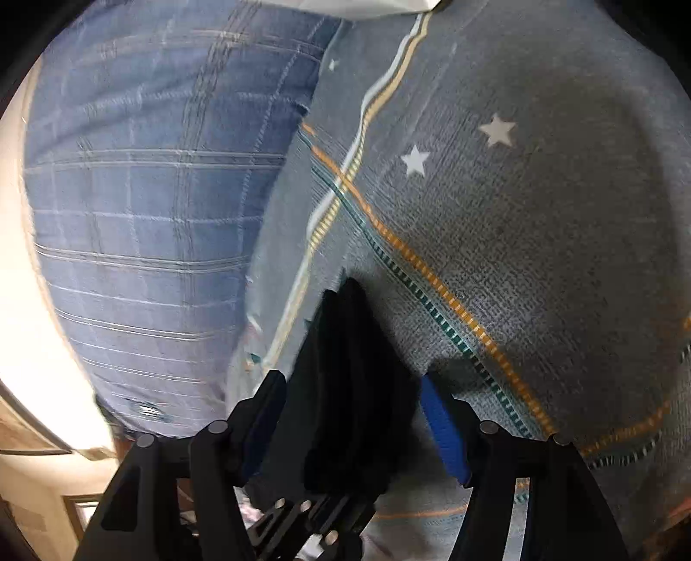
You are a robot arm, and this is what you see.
Judging by eye, the pants at [350, 367] are 14.2 cm from the camera.
In this photo, of the spot at pixel [285, 140] and the spot at pixel [391, 136], the one closer to the camera is the spot at pixel [391, 136].
From the spot at pixel [166, 147] to the pants at [350, 367] it is 27.4 cm.
Comparing the spot at pixel [222, 239] and the spot at pixel [532, 442], the smaller distance from the camera belongs to the spot at pixel [532, 442].
Between the spot at pixel [166, 147] and the spot at pixel [266, 289], the lens is nearest to the spot at pixel [166, 147].
The camera sees the spot at pixel [161, 413] at a depth of 58.3 cm.
In the real scene, the spot at pixel [222, 239] and the spot at pixel [532, 442] are separated by 34.6 cm, point to point.
